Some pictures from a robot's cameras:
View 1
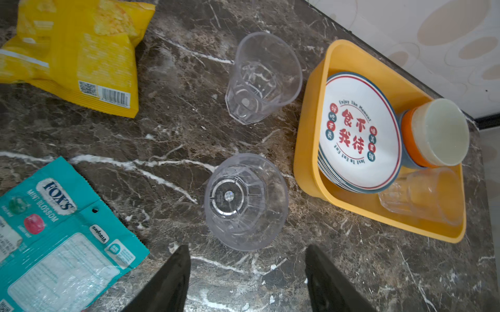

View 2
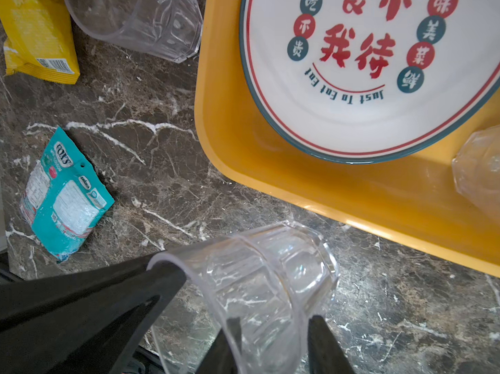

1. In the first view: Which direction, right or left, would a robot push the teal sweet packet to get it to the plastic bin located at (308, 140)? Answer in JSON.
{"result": "right"}
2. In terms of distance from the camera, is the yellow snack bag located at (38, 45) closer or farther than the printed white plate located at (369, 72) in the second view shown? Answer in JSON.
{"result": "farther"}
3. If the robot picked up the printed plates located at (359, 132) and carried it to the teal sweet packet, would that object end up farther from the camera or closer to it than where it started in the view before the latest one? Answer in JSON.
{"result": "closer"}
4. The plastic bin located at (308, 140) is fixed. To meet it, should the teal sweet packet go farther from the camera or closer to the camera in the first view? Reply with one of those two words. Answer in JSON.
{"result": "farther"}
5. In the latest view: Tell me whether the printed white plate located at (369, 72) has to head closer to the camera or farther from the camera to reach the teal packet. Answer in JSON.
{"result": "farther"}
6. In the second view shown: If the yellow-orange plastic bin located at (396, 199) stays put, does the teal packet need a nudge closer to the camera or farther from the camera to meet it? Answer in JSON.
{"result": "closer"}
